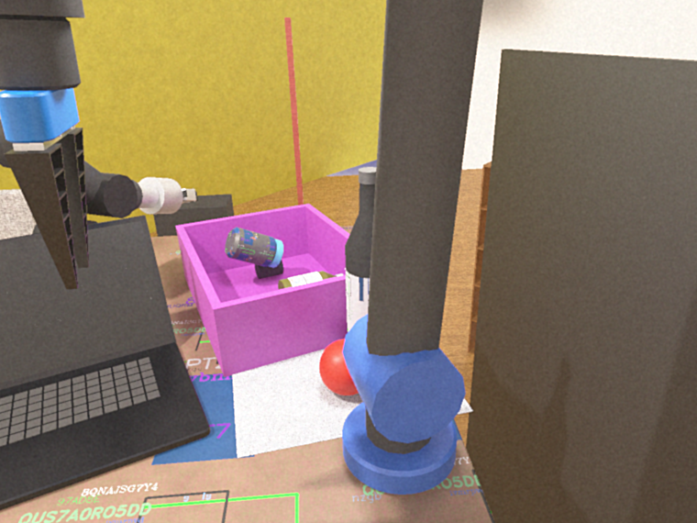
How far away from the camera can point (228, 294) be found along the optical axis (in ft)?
3.35

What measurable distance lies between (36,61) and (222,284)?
2.436 feet

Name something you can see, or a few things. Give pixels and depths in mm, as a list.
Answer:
- laptop [54,373]: 774 mm
- jar [253,248]: 990 mm

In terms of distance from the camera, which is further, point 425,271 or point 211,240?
point 211,240

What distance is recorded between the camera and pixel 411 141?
44.0 centimetres

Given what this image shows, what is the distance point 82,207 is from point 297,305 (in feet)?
1.30

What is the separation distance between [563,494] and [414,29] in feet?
3.30

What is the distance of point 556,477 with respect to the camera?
1.08 meters

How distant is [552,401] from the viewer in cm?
107.3

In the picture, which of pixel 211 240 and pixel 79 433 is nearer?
pixel 79 433

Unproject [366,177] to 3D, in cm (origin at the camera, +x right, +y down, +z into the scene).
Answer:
(2.5, -11.6, 69.8)

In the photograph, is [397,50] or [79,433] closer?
[397,50]

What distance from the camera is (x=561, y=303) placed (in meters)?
1.01

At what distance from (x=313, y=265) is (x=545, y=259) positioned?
0.50m

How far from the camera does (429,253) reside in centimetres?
48.1

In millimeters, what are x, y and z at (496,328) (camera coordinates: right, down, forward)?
(406, 182, 1385)

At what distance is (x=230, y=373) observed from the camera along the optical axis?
778 mm

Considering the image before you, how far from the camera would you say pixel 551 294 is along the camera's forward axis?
1049mm
